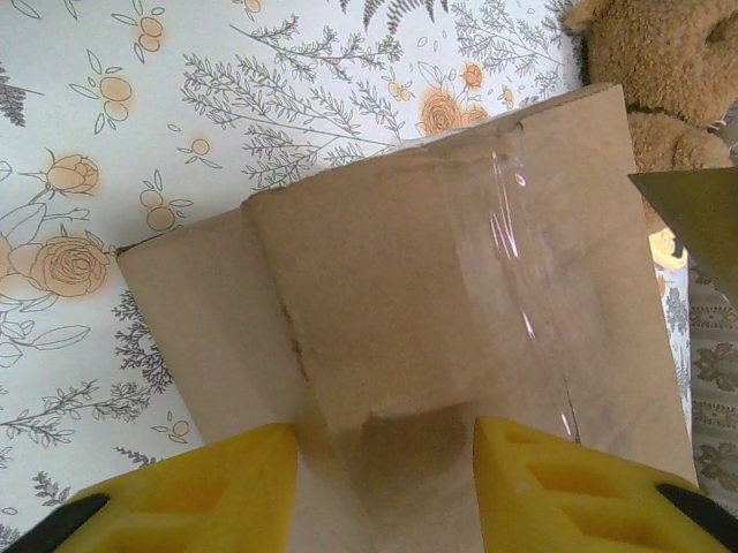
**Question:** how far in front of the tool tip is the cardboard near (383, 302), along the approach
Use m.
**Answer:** 0.006

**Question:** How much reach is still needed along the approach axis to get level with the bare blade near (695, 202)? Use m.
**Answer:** 0.010

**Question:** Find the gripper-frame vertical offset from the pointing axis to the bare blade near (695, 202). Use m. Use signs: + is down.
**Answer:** -0.049

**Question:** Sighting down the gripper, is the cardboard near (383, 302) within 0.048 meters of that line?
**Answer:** Yes.

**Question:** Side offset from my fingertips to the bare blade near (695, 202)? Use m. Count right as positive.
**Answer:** 0.057

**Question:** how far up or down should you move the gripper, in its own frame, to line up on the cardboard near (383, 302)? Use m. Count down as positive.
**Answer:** -0.030

